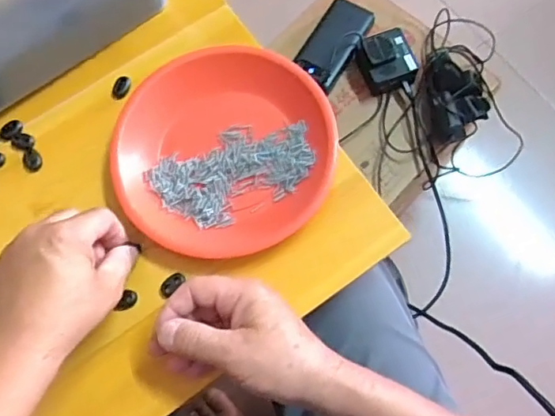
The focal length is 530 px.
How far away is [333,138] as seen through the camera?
0.462 metres

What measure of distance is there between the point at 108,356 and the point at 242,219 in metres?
0.154

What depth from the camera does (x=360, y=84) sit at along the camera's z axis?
79.9 centimetres

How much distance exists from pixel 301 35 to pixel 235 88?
37.2 centimetres

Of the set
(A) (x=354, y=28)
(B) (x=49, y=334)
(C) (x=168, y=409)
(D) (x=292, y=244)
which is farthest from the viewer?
(A) (x=354, y=28)

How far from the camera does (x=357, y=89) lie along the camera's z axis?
799 millimetres

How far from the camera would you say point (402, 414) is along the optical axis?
0.364m

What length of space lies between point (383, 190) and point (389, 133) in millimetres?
90

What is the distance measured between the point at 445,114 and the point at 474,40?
0.423 metres

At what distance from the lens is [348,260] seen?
0.468 metres

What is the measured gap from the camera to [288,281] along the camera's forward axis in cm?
48.4

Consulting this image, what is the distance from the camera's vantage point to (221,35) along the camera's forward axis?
1.729 ft

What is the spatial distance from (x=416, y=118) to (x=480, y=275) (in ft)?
4.339

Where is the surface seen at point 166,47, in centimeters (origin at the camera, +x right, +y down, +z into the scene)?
(-11.2, -16.2, 52.8)

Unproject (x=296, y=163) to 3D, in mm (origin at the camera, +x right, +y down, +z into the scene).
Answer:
(17, -40, 469)

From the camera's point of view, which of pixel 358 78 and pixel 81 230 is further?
pixel 358 78

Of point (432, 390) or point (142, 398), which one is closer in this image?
point (142, 398)

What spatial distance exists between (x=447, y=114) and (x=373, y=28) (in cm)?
20.7

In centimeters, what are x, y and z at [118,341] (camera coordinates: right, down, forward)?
(-12.9, 10.8, 44.8)

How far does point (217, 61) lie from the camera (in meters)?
0.489

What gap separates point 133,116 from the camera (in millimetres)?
483

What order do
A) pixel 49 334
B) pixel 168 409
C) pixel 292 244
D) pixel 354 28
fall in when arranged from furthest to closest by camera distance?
1. pixel 354 28
2. pixel 292 244
3. pixel 168 409
4. pixel 49 334

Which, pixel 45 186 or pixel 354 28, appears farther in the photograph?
pixel 354 28
